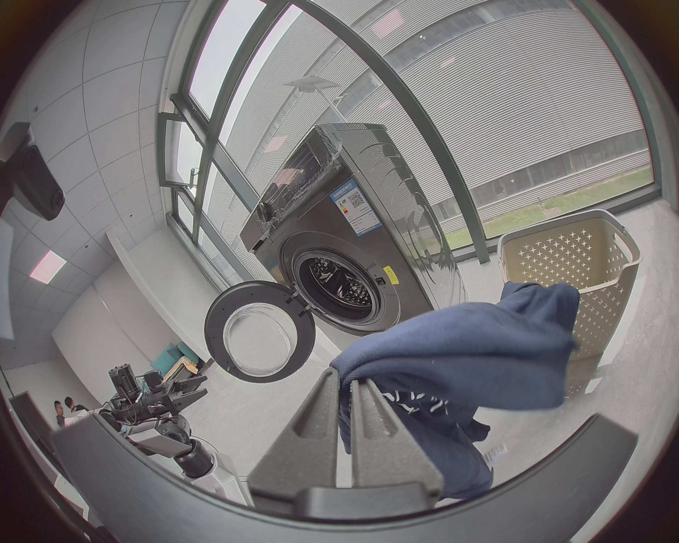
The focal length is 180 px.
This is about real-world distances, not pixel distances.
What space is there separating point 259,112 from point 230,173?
2.113 feet

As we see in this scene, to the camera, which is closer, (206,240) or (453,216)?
(453,216)

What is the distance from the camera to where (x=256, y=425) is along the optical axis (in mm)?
863

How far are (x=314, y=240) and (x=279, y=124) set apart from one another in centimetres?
118.2

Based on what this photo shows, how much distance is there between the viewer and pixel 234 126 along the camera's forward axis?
1214 mm

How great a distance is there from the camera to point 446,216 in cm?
94.5

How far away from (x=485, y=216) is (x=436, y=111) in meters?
0.614

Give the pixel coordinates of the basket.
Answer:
[573,269]

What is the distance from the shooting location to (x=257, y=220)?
55.7 centimetres

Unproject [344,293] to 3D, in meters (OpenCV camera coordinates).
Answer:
(0.017, 0.100, 0.794)

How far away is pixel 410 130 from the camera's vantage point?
2.397ft

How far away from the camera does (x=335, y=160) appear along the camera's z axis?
1.001ft

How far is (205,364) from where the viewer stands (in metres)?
2.374

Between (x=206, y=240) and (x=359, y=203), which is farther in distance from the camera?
(x=206, y=240)

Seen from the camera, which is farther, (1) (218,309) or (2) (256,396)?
(2) (256,396)

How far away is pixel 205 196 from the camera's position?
2.104 metres

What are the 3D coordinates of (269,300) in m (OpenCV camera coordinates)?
(-0.276, 0.116, 0.677)

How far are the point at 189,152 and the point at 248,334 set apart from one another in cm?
252.6
